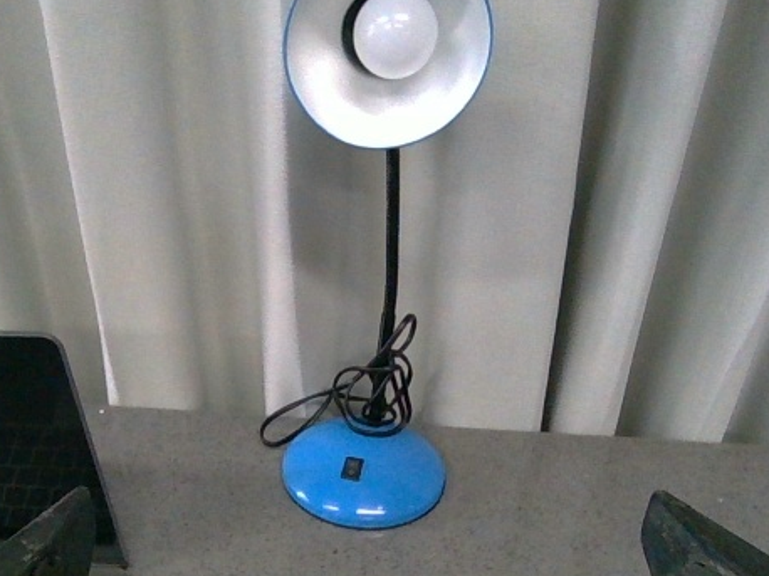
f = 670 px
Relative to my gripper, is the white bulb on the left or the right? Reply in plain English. From what I can see, right.
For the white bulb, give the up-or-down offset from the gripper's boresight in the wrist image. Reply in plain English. Jog 1.6 in up.
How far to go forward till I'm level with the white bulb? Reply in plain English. I'd say 13.3 in.
